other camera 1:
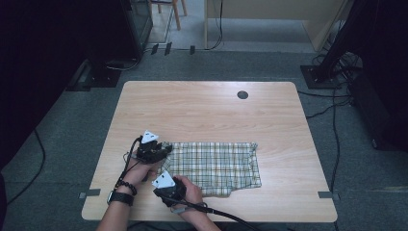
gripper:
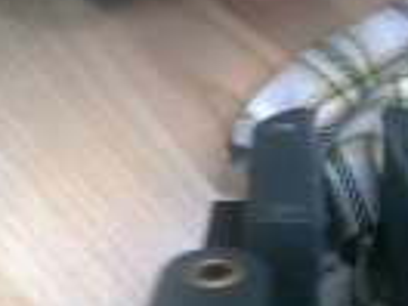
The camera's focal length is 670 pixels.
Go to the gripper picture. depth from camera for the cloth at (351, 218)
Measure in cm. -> 8.7
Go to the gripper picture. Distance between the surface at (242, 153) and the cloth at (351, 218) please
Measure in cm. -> 2.5
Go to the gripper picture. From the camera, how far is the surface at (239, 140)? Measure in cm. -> 10.6
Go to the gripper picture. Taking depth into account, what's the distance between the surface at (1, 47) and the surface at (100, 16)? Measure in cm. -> 1.8
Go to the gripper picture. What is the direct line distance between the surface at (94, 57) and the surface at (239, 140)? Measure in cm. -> 3.4
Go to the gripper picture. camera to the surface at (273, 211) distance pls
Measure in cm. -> 7.1
